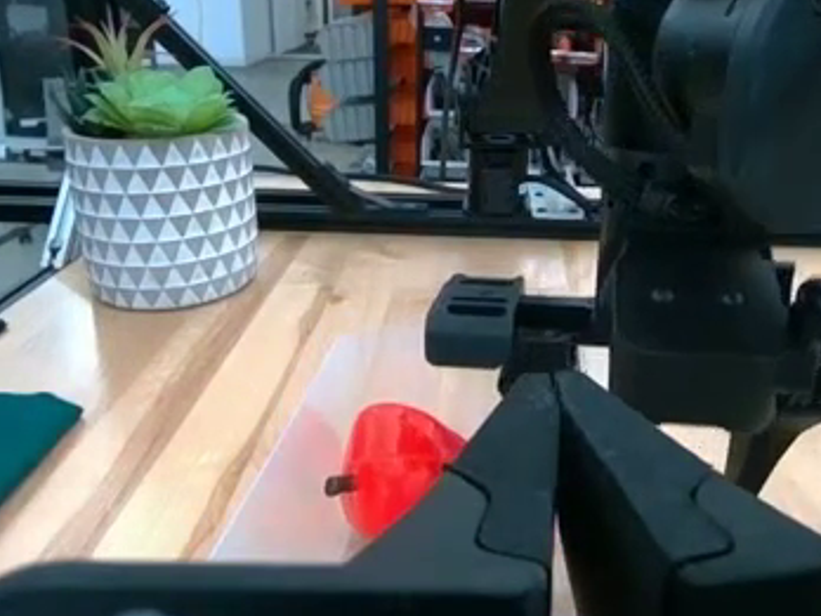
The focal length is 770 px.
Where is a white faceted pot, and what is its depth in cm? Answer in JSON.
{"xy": [159, 189], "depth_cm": 53.2}
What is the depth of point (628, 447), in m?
0.079
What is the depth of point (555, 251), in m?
0.707
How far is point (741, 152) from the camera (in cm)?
17.7
